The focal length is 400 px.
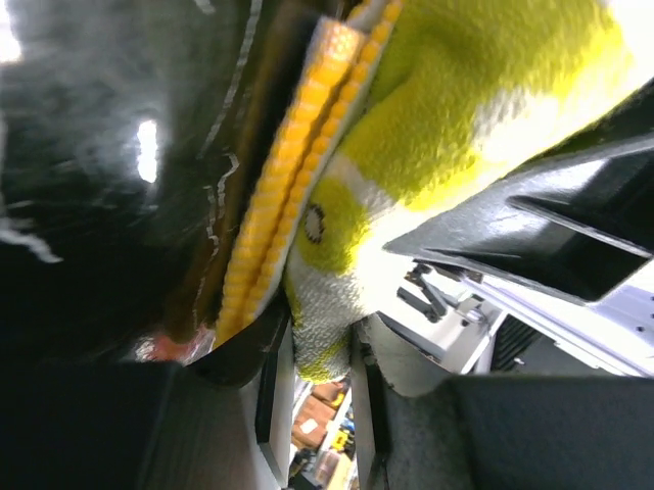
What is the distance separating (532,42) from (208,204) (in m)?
0.063

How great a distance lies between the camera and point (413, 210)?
85 mm

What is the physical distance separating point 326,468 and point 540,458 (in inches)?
77.29

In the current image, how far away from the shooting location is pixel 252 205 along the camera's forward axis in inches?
3.77

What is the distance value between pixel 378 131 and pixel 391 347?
48 millimetres

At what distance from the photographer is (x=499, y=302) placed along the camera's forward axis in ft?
2.591

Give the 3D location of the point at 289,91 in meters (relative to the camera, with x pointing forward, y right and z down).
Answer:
(0.084, -0.008, -0.033)

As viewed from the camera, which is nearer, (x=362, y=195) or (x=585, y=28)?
(x=585, y=28)

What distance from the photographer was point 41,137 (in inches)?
1.50

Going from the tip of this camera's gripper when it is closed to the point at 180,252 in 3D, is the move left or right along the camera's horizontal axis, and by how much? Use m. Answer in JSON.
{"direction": "left", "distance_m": 0.027}

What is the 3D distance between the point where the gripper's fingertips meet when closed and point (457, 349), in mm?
1036

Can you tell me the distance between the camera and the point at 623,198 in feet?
0.379

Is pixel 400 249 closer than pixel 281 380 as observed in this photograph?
No

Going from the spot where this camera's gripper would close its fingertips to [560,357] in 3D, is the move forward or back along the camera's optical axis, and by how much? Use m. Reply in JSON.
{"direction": "forward", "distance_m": 0.760}

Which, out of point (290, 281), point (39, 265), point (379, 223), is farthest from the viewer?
point (290, 281)

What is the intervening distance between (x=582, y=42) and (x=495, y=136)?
0.75 inches

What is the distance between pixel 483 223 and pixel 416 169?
0.041 meters

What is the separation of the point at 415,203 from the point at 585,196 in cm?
6.2

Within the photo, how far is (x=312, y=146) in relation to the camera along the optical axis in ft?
0.296

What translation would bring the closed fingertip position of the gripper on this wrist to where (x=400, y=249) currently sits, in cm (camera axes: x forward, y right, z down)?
(-4.5, 2.1, -1.9)

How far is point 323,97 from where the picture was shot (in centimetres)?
8.3

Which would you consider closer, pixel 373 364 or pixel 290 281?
pixel 373 364

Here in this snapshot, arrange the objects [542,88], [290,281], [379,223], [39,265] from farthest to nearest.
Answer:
1. [290,281]
2. [379,223]
3. [542,88]
4. [39,265]

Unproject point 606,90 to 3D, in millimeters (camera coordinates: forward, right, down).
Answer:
(70, 49, -28)

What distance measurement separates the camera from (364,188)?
0.085 metres

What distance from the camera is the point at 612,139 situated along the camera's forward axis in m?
0.090

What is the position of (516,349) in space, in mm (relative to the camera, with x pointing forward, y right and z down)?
(993, 472, 253)
